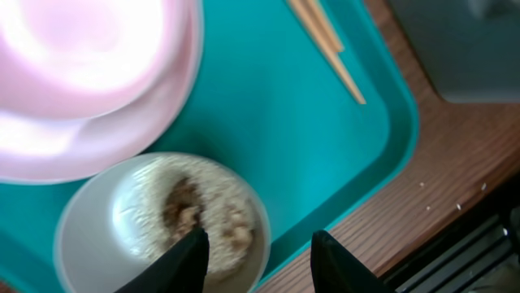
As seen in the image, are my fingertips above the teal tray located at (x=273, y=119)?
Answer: No.
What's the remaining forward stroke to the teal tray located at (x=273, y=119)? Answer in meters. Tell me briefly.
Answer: About 0.118 meters.
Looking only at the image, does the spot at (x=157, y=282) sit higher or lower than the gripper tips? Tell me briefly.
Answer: The spot at (x=157, y=282) is lower in the image.
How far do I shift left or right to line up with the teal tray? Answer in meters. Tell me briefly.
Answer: Estimate: 0.010 meters right.
